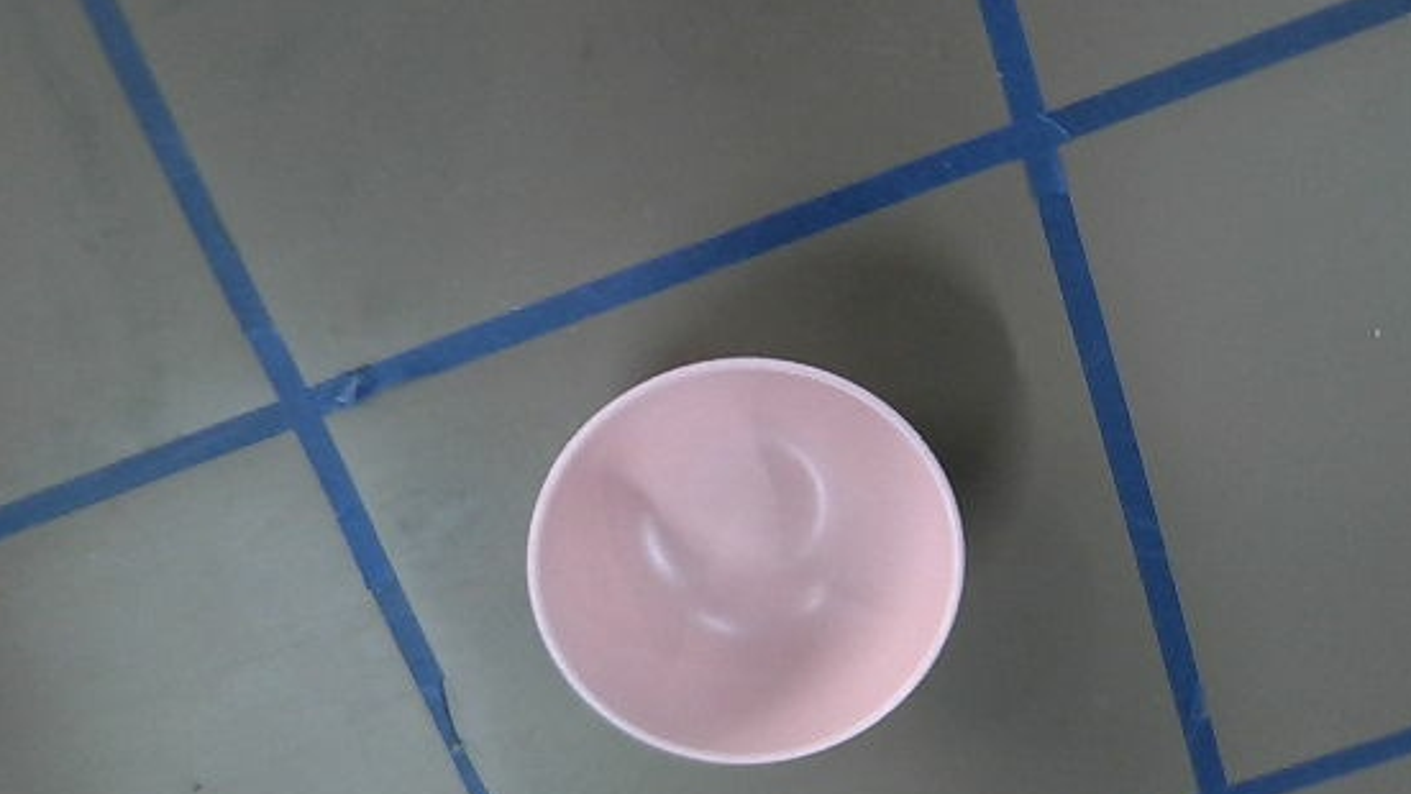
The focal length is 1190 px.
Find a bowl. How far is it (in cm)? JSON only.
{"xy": [743, 559], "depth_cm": 38.0}
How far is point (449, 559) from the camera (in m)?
0.384
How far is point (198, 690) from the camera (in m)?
0.396
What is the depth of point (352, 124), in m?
0.343
